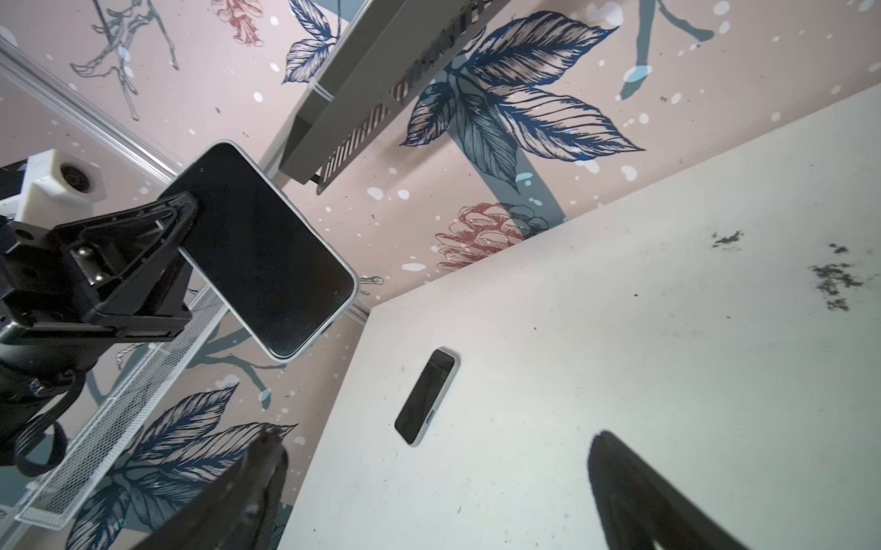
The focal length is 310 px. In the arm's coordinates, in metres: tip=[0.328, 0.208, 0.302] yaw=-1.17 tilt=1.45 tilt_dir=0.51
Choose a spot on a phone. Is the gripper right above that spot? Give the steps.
Phone: at (286, 283)
Going straight down, the gripper lands: below the picture
Gap right in the picture ~ -0.096 m
Gap up in the picture ~ 0.117 m
Picture right, in the arm's axes = (cos(yaw), sin(yaw)) = (cos(-1.17), sin(-1.17)) = (0.390, -0.921)
Picture up, in the arm's axes = (-sin(yaw), cos(yaw)) = (0.921, 0.390)
Move = gap right * picture right + gap up * picture up = -0.096 * (0.390, -0.921) + 0.117 * (0.921, 0.390) = (0.070, 0.134) m
New position = tip + move = (0.328, 0.208) + (0.070, 0.134) = (0.398, 0.342) m
Distance to move = sqrt(0.070**2 + 0.134**2) = 0.151 m
Lined up (within 0.02 m)? 0.151 >= 0.02, so no
